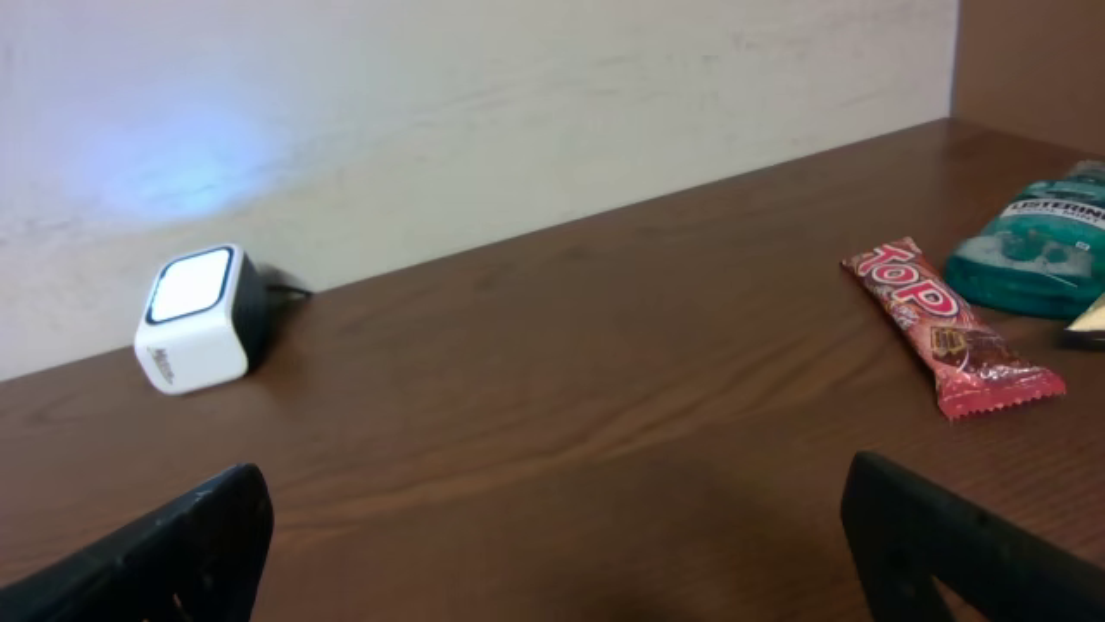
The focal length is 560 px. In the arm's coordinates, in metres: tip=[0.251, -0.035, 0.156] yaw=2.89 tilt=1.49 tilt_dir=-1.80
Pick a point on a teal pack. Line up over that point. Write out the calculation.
Teal pack: pixel (1045, 239)
Going straight down, the gripper lands: below the image
Gap right in the image ≈ 0.284 m
Gap up in the image ≈ 0.258 m
Image right, in the arm's axes = (cos(yaw), sin(yaw)) = (cos(2.89), sin(2.89)) = (-0.969, 0.249)
Image up, in the arm's axes = (-sin(yaw), cos(yaw)) = (-0.249, -0.969)
Move = gap right × image right + gap up × image up = 0.284 × (-0.969, 0.249) + 0.258 × (-0.249, -0.969) = (-0.339, -0.179) m
Goal = tip + move = (0.251, -0.035) + (-0.339, -0.179) = (-0.088, -0.214) m
Distance to move = √((-0.339)² + (-0.179)²) = 0.383 m
Lined up already (within 0.02 m)? 0.383 ≥ 0.02, so no
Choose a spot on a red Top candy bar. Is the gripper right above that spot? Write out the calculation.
Red Top candy bar: pixel (950, 325)
Going straight down, the gripper lands: below the image
Gap right in the image ≈ 0.205 m
Gap up in the image ≈ 0.215 m
Image right, in the arm's axes = (cos(yaw), sin(yaw)) = (cos(2.89), sin(2.89)) = (-0.969, 0.249)
Image up, in the arm's axes = (-sin(yaw), cos(yaw)) = (-0.249, -0.969)
Move = gap right × image right + gap up × image up = 0.205 × (-0.969, 0.249) + 0.215 × (-0.249, -0.969) = (-0.252, -0.157) m
Goal = tip + move = (0.251, -0.035) + (-0.252, -0.157) = (-0.001, -0.192) m
Distance to move = √((-0.252)² + (-0.157)²) = 0.297 m
Lined up (within 0.02 m)? 0.297 ≥ 0.02, so no
